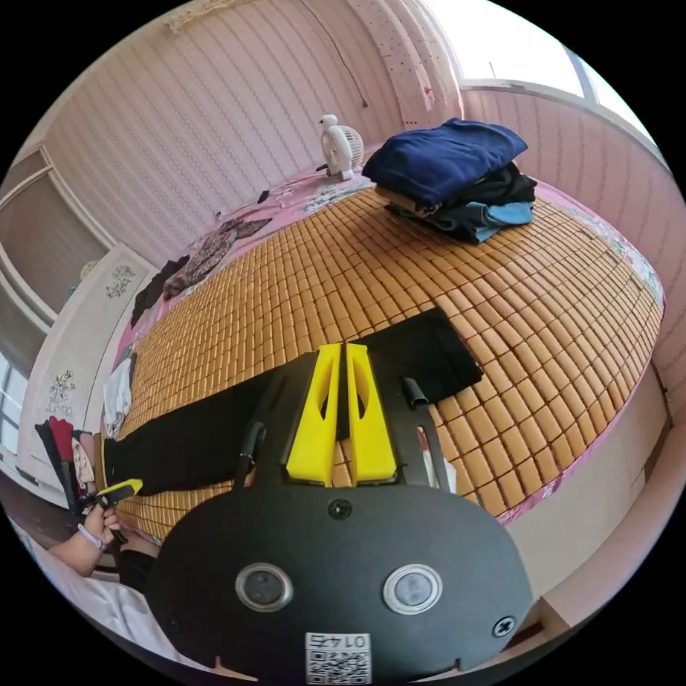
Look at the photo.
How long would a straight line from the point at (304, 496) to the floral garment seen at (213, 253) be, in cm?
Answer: 92.9 cm
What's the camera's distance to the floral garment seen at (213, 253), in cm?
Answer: 70.3 cm
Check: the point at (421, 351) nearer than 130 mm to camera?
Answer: No
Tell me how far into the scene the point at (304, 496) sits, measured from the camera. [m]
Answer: 0.045 m
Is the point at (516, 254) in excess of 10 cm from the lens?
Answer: Yes
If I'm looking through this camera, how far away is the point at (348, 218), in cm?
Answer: 46.8 cm
